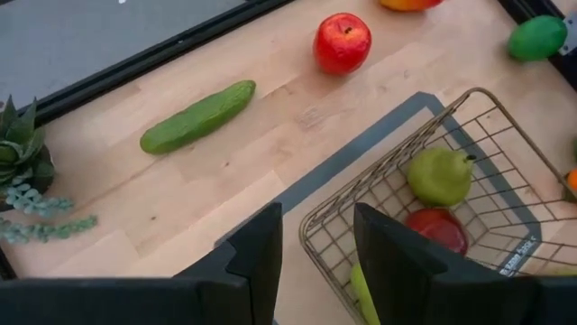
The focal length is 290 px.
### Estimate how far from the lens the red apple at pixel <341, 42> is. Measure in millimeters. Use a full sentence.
Seen from the camera, the red apple at pixel <341, 42> lies at a depth of 379 millimeters.

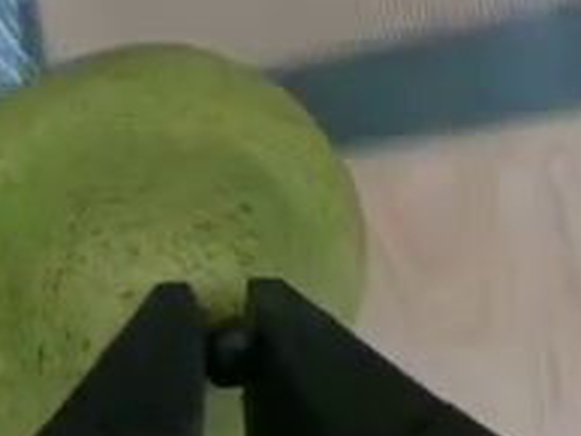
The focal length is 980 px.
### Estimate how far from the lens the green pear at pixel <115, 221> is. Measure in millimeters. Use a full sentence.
Seen from the camera, the green pear at pixel <115, 221> lies at a depth of 133 millimeters.

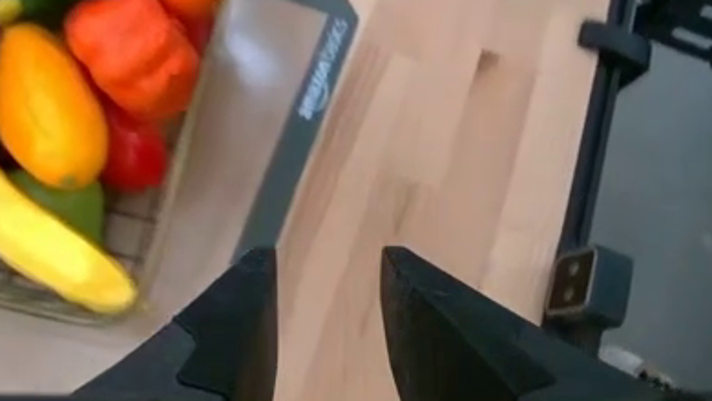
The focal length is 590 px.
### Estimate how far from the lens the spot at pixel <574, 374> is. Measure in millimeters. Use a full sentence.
Seen from the camera, the spot at pixel <574, 374> lies at a depth of 66 millimeters.

